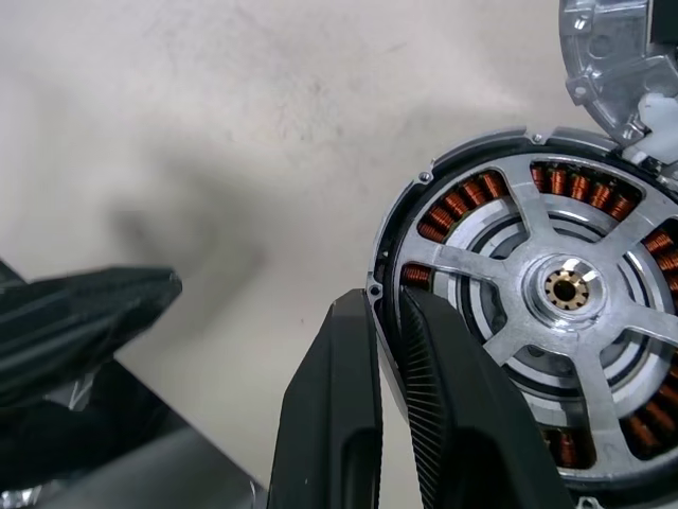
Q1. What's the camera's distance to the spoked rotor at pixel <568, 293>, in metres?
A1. 0.091 metres from the camera.

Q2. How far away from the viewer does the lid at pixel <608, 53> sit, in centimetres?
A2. Around 9.3 centimetres.

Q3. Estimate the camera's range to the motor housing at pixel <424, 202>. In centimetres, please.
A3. The depth is 10.4 centimetres.

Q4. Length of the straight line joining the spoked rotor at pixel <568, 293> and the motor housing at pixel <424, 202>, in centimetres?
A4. My estimate is 3.8 centimetres.

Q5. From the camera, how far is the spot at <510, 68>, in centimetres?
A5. It's roughly 15.0 centimetres from the lens.

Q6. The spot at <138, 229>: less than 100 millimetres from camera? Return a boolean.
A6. false

